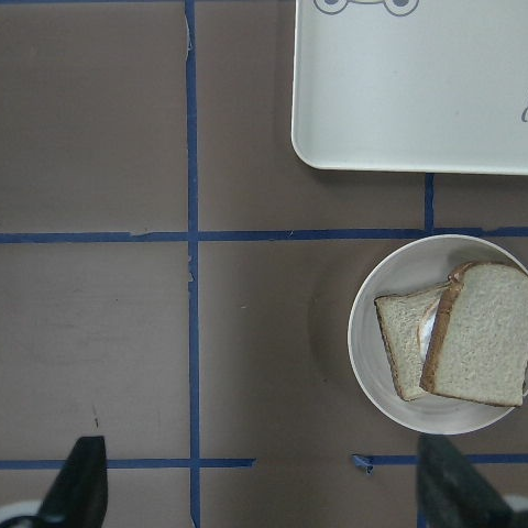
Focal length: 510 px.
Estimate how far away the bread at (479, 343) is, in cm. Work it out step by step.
Physical size ≈ 13.0 cm
Edge pixels: (469, 399), (495, 263)
Size in pixels = √((495 - 469)² + (399 - 263)²) = 138 px
Distance from the camera = focal length × physical size / size in pixels = 510 × 13.0 / 138 = 48.0 cm
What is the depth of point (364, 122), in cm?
50.8
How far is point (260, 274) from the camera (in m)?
0.521
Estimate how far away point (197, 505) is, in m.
0.536
